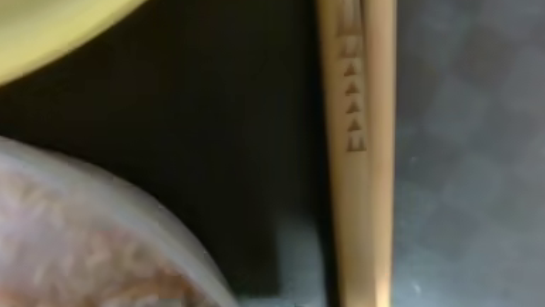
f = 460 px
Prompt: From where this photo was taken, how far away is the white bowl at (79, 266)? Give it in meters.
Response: Maybe 0.088 m.

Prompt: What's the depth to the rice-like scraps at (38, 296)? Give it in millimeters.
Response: 89 mm, roughly.

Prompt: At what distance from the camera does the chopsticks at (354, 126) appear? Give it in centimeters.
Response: Around 9.0 cm.

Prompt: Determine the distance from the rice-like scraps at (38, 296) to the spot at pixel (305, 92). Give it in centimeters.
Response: 6.9 cm

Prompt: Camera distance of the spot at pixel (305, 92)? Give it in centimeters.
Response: 10.0 cm.

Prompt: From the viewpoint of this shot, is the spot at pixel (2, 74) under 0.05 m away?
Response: No.

